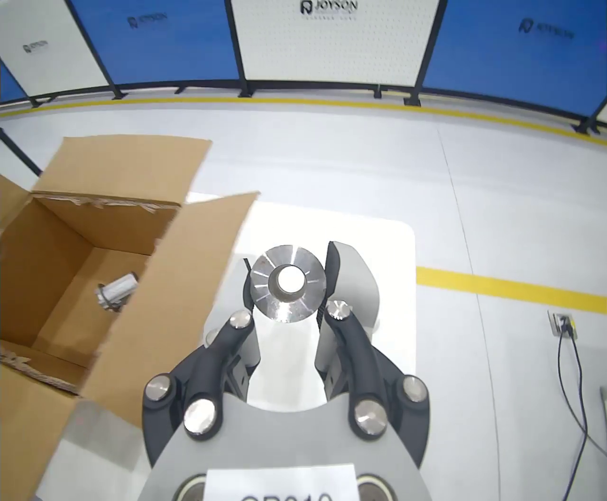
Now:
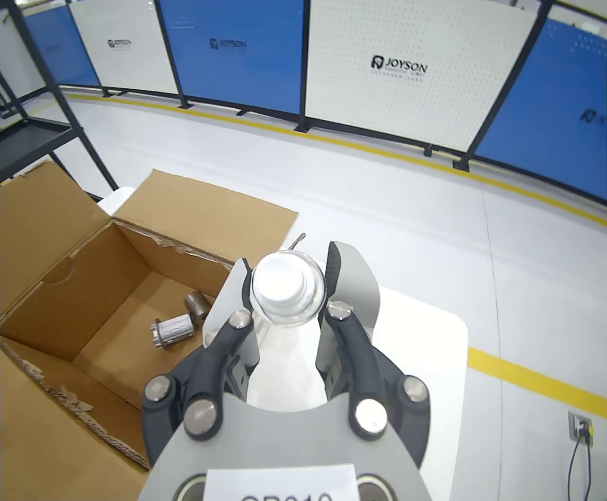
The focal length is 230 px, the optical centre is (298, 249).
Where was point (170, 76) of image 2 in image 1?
[96, 68]
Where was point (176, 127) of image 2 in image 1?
[113, 121]
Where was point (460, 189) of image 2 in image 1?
[415, 125]
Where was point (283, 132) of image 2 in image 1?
[227, 101]
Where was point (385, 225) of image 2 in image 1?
[346, 173]
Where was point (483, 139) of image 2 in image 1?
[427, 69]
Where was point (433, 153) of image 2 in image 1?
[383, 93]
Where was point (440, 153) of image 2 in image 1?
[390, 92]
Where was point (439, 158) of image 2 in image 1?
[389, 98]
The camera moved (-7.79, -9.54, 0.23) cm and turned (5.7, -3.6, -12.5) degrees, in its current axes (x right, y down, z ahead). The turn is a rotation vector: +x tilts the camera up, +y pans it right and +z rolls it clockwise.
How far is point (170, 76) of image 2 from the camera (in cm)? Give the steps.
Same point in image 1: (96, 68)
Lens distortion: too large to triangulate
Estimated depth ≈ 235.6 cm
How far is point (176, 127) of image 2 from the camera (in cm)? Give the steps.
Same point in image 1: (113, 121)
Lens distortion: too large to triangulate
Estimated depth ≈ 220.3 cm
